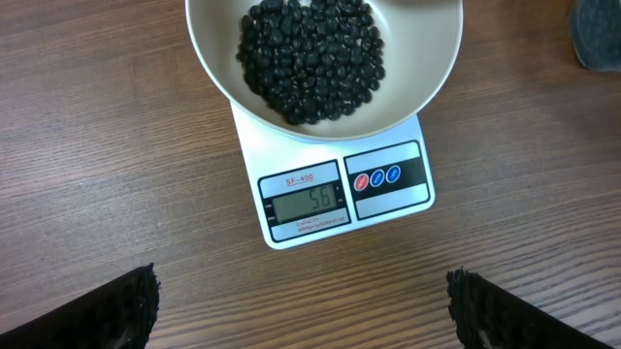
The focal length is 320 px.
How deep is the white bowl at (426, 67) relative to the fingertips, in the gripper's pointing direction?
approx. 15.1 centimeters

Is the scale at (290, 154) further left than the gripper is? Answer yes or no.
yes

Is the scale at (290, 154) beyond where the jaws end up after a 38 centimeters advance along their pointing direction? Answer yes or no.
no

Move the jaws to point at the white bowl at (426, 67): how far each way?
right: 7.8 centimeters and up: 4.5 centimeters

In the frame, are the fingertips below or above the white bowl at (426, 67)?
below

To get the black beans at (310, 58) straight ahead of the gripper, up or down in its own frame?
up

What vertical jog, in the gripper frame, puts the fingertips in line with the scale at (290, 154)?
down: 2.6 centimeters

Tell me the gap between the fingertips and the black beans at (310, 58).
approx. 18.9 centimeters

